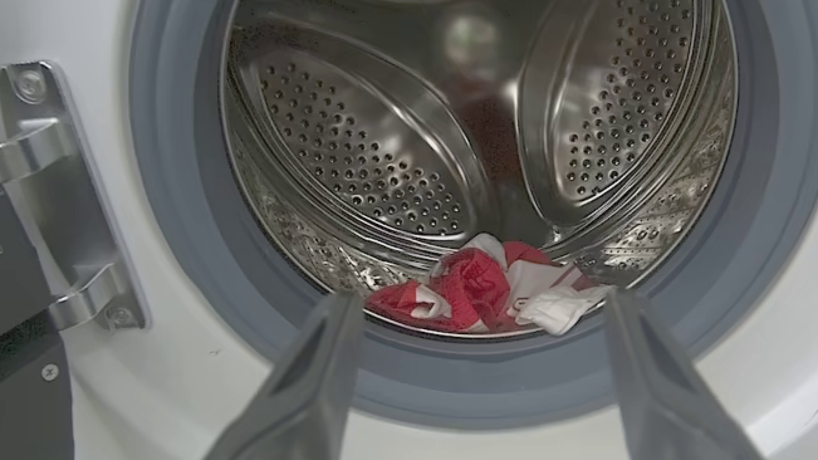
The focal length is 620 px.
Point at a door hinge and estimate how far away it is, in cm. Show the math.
Location: (38, 165)
Endpoints: (2, 68), (93, 320)
Span in pixels = sqrt((93 - 2)^2 + (320 - 68)^2) = 268 px
True span ≈ 12.5 cm
Depth = focal length * true span / span in pixels = 620 * 12.5 / 268 = 28.9 cm
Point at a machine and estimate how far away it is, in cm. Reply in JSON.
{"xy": [166, 77], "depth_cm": 28.2}
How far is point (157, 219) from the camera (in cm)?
31.7
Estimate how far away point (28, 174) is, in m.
0.268
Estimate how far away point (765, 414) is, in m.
0.393
